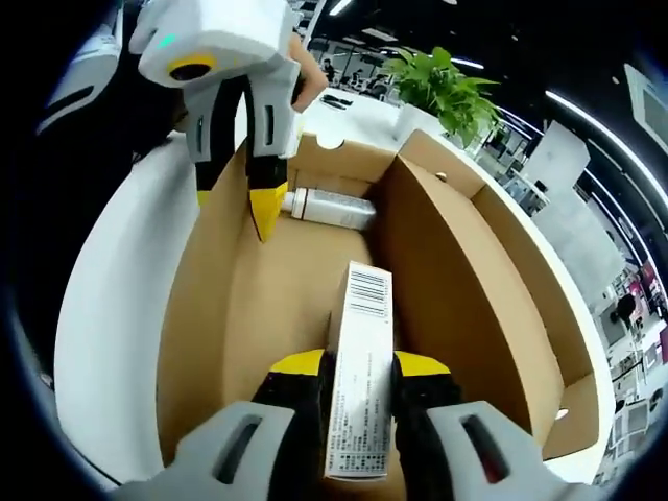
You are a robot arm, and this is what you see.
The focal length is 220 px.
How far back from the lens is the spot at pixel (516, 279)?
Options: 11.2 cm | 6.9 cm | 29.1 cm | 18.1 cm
18.1 cm
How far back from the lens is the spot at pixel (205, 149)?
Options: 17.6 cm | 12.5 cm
12.5 cm
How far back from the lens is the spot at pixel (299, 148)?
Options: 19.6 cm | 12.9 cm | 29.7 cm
19.6 cm
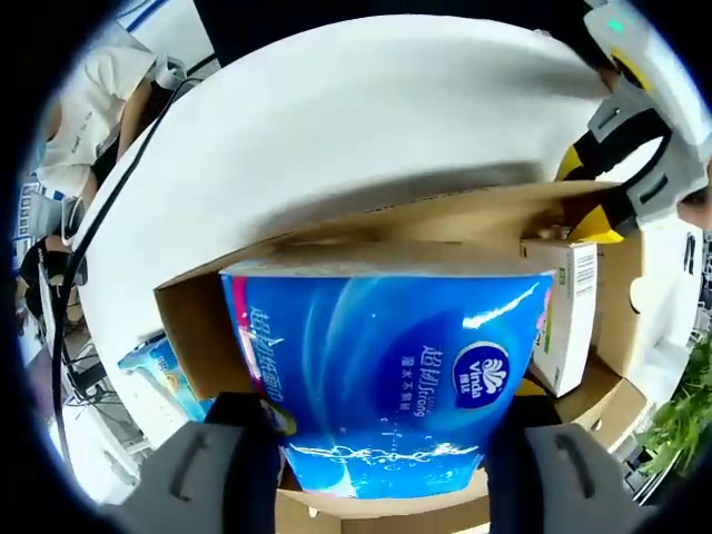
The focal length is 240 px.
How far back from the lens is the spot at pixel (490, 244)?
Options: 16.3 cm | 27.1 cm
16.3 cm
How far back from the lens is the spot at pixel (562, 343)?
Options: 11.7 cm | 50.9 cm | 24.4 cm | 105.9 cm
11.7 cm
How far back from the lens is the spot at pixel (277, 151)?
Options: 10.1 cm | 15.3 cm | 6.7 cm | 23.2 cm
15.3 cm
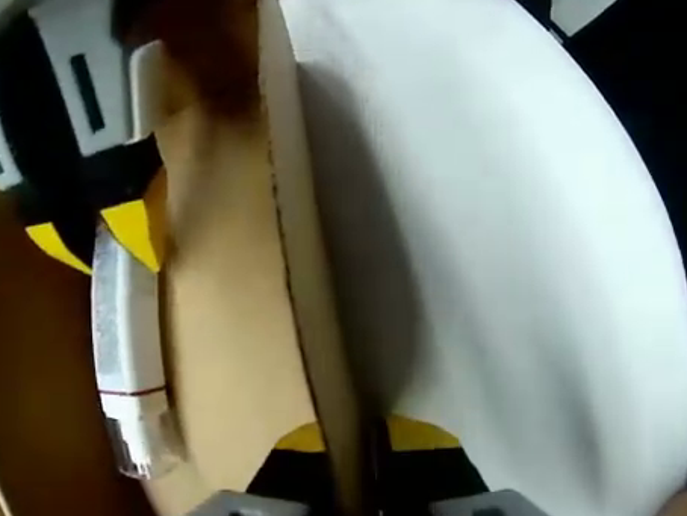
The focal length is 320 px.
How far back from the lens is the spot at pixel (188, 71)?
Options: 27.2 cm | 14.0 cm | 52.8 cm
14.0 cm
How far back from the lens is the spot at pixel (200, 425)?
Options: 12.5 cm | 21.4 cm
12.5 cm
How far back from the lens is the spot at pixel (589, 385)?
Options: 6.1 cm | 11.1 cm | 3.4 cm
11.1 cm
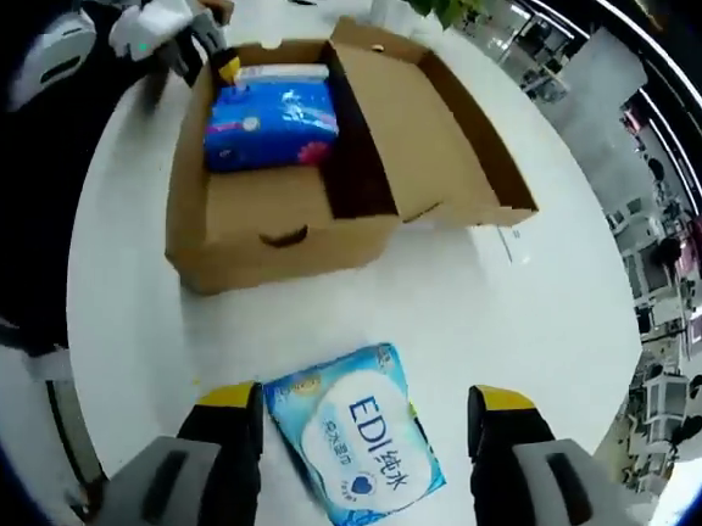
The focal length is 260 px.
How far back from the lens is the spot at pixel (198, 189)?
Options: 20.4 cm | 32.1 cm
20.4 cm
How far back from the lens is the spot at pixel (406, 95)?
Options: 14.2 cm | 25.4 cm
25.4 cm
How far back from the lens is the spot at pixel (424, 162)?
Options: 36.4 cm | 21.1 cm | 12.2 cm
21.1 cm
